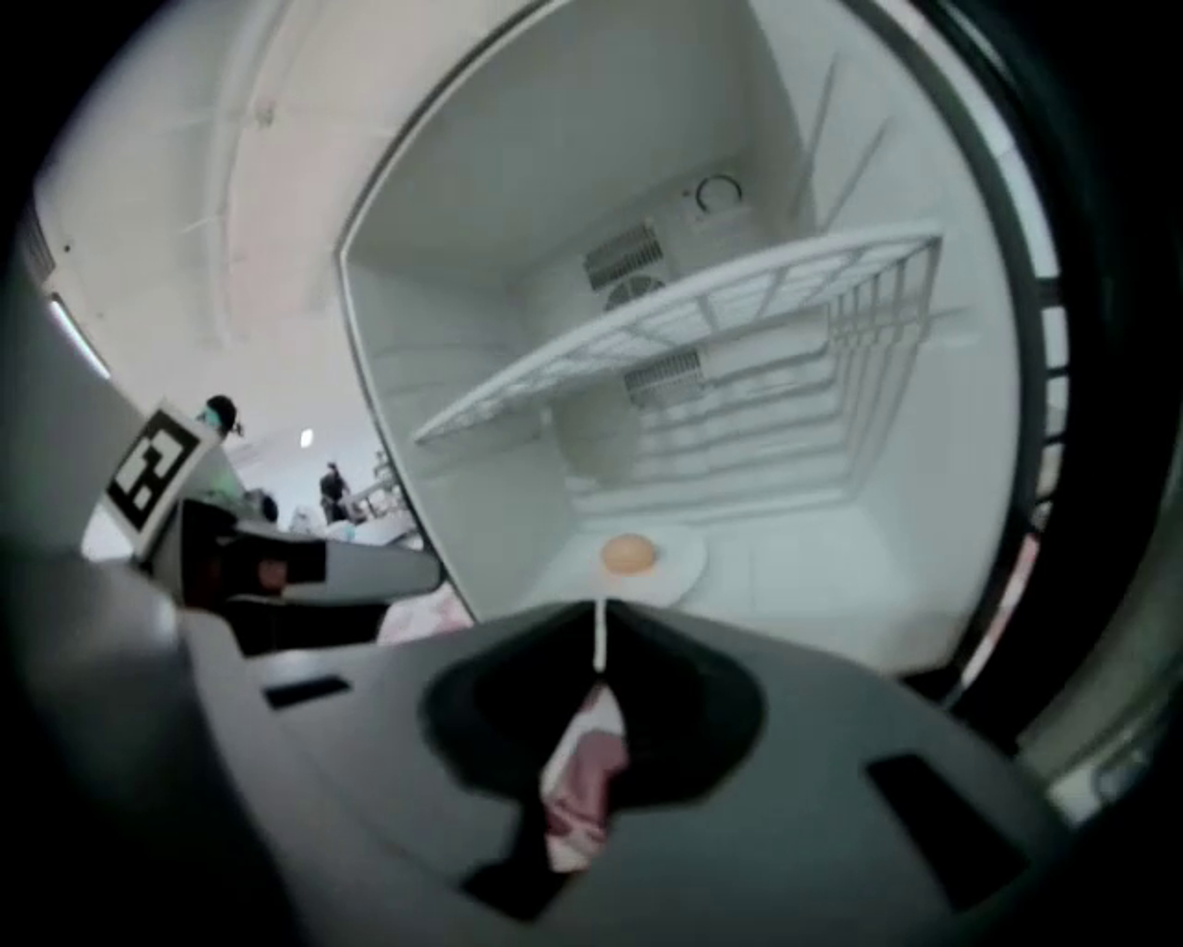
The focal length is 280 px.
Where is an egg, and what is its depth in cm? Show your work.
Location: (629, 550)
Endpoints: (601, 554), (657, 554)
Apparent span = 657 − 601 = 56 px
Actual span ≈ 5.6 cm
Distance from the camera = focal length × actual span / apparent span = 280 × 5.6 / 56 = 28.0 cm
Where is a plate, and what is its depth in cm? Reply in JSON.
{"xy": [671, 570], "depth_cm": 26.0}
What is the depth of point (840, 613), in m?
0.142
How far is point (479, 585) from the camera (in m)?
0.254
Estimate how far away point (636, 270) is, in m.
0.261
